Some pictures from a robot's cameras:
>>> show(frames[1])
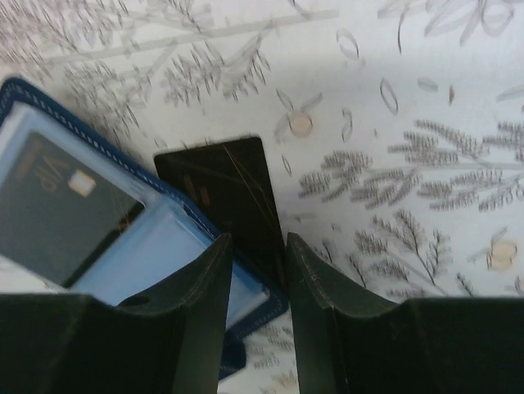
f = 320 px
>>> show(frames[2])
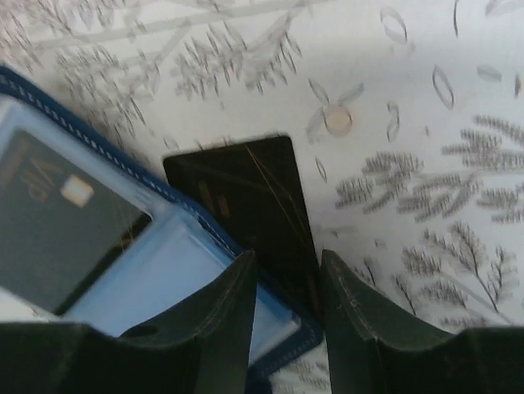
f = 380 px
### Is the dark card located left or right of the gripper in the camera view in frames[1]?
left

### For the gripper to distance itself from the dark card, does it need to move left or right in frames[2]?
right

